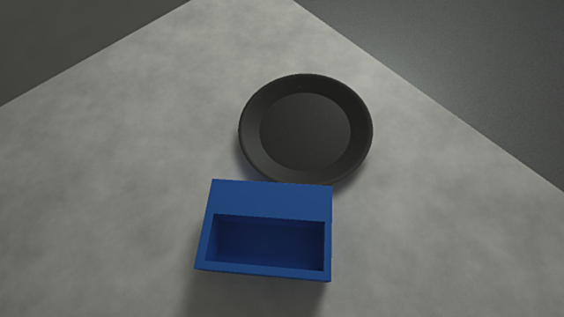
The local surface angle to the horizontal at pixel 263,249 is 0°.
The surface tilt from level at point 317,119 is 0°.
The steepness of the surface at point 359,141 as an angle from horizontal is 24°.
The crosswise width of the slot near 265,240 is 2 in.
